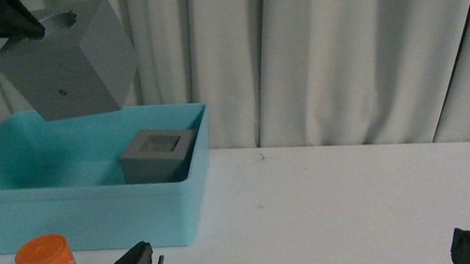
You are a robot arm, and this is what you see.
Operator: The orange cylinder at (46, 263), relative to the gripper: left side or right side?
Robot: Left, that's it.
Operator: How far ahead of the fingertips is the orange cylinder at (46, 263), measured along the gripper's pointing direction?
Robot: Roughly 6.9 inches ahead of the tips.
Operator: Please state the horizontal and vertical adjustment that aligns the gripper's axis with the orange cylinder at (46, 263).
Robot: The gripper should go 8.1 inches to the left and 7.4 inches down.
